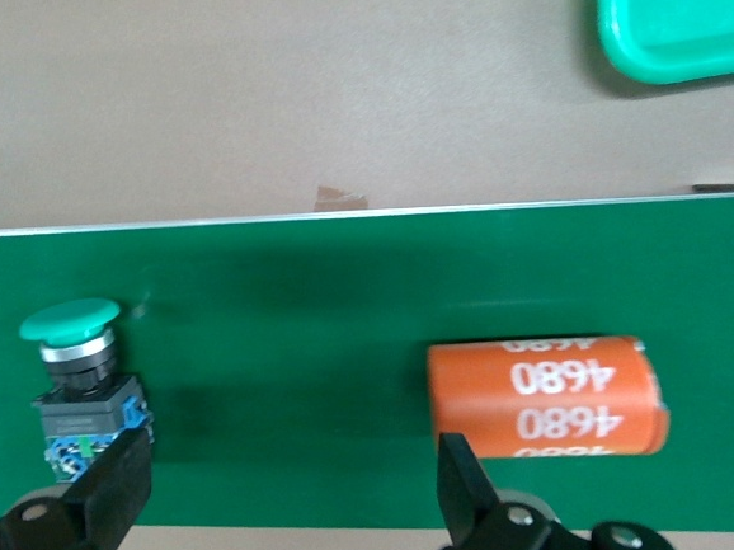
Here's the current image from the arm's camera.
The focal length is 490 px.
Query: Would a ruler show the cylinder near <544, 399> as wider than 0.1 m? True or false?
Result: false
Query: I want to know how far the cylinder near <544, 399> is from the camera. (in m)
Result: 0.182 m.
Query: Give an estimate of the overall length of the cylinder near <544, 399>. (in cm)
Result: I'd say 8.4 cm.
